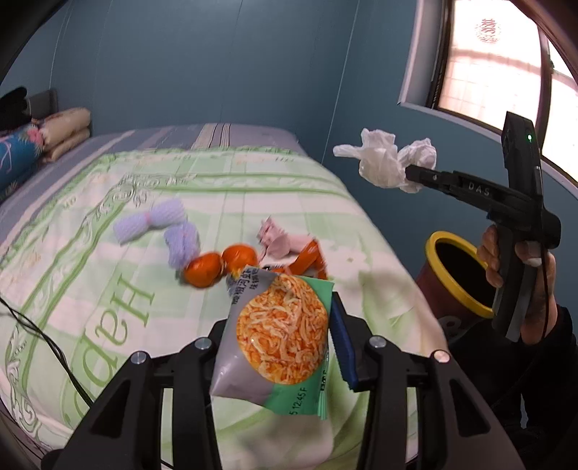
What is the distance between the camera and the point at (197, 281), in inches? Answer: about 11.2 inches
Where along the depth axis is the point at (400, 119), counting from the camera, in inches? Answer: about 32.3 inches
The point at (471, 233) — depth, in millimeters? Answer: about 524 millimeters
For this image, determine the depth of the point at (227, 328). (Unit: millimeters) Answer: about 86 millimeters
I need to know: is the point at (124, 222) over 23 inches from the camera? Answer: no
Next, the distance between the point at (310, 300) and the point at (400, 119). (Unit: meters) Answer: about 1.078 meters
